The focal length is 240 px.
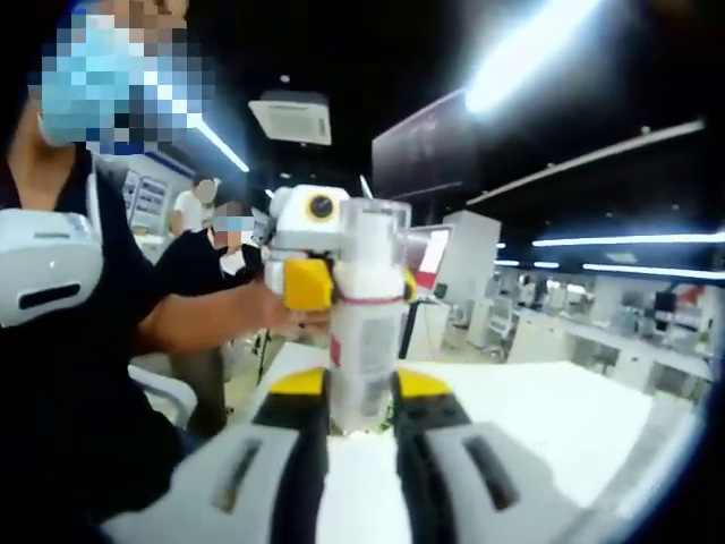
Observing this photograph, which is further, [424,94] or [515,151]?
[515,151]

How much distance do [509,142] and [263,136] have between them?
11.481 feet

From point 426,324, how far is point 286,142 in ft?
10.959

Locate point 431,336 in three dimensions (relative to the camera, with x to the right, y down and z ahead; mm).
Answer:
(664, 651, 2140)

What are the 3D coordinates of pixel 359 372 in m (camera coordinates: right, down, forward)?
(-0.001, 0.050, 0.107)

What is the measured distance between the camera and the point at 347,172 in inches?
165.96

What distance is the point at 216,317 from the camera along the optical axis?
26.1 cm

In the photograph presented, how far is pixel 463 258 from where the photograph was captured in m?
4.391

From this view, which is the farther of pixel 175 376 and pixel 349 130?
pixel 349 130

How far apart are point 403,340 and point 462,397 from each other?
1.636 feet

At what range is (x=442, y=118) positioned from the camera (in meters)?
0.650

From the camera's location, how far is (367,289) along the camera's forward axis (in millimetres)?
100

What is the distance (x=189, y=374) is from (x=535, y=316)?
365.8 cm

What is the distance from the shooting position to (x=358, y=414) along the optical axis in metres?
0.103

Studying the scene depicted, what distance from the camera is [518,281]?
469.7 cm

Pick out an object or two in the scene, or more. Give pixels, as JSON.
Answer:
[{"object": "white tabletop", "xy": [555, 419]}]

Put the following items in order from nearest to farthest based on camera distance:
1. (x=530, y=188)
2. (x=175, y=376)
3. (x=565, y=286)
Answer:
(x=175, y=376)
(x=530, y=188)
(x=565, y=286)

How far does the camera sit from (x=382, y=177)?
1.024 m
